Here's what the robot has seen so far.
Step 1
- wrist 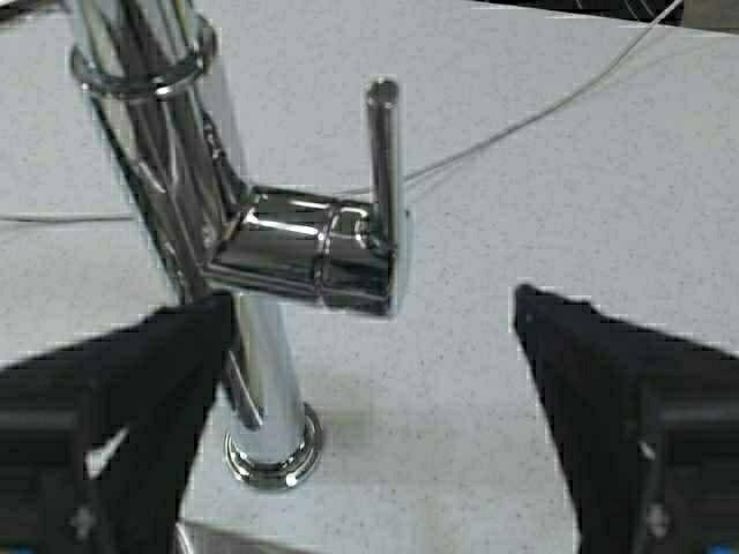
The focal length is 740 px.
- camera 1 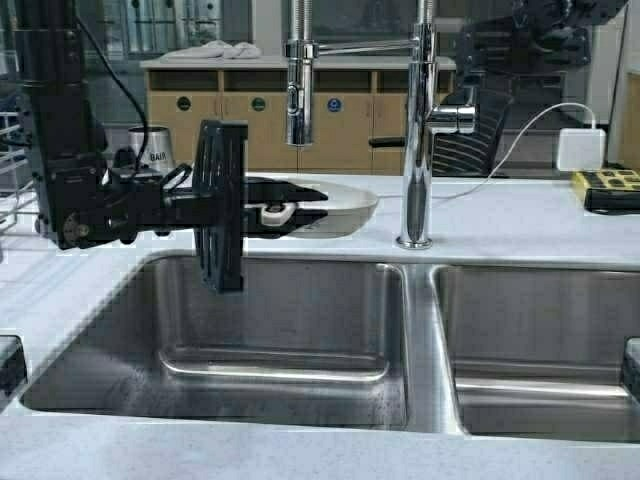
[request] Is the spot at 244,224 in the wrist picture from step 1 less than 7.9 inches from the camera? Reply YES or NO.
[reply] NO
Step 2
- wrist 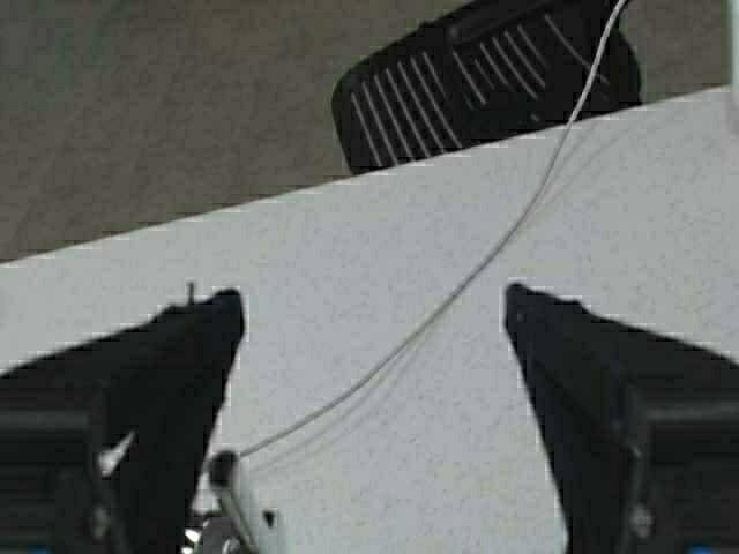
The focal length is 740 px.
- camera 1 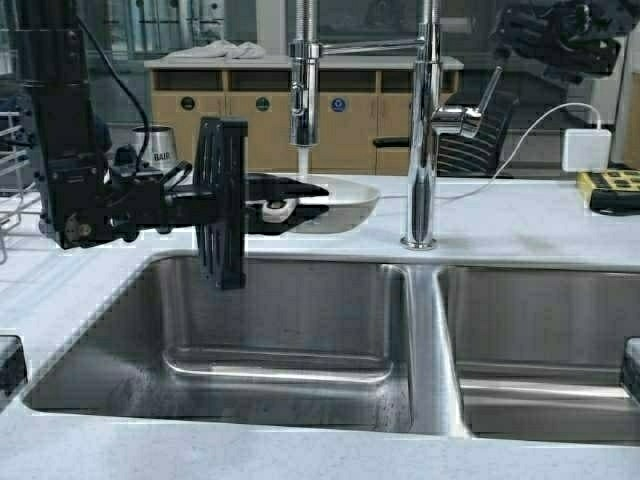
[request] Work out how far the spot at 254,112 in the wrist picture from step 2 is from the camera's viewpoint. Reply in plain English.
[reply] Looking through the camera, the spot at 254,112 in the wrist picture from step 2 is about 85.1 inches away.
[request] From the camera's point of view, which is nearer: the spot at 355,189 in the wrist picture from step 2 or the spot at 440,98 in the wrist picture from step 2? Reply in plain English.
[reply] Between the spot at 440,98 in the wrist picture from step 2 and the spot at 355,189 in the wrist picture from step 2, the nearer to the camera turns out to be the spot at 355,189 in the wrist picture from step 2.
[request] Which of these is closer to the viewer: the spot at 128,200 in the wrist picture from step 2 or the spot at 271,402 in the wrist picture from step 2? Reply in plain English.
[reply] Out of the spot at 128,200 in the wrist picture from step 2 and the spot at 271,402 in the wrist picture from step 2, closest to the camera is the spot at 271,402 in the wrist picture from step 2.
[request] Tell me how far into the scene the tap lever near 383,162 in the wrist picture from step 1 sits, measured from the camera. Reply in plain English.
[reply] In camera coordinates, the tap lever near 383,162 in the wrist picture from step 1 has a depth of 8.3 inches.
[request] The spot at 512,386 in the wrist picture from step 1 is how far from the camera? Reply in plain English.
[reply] By my estimate, the spot at 512,386 in the wrist picture from step 1 is 17.3 inches from the camera.
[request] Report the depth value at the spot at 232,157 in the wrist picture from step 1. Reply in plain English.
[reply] The camera depth at the spot at 232,157 in the wrist picture from step 1 is 9.6 inches.
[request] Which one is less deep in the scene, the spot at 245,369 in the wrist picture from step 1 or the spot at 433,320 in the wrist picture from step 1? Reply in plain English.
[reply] Between the spot at 245,369 in the wrist picture from step 1 and the spot at 433,320 in the wrist picture from step 1, the one that comes first in depth is the spot at 245,369 in the wrist picture from step 1.
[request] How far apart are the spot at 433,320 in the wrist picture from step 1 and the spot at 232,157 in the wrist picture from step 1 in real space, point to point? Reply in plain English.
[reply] A straight line from the spot at 433,320 in the wrist picture from step 1 to the spot at 232,157 in the wrist picture from step 1 would be 9.8 inches long.
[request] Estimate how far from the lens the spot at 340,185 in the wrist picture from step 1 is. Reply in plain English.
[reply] Seen from the camera, the spot at 340,185 in the wrist picture from step 1 lies at a depth of 21.2 inches.
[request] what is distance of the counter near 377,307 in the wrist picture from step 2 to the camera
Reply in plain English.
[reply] The camera is separated from the counter near 377,307 in the wrist picture from step 2 by 22.0 inches.
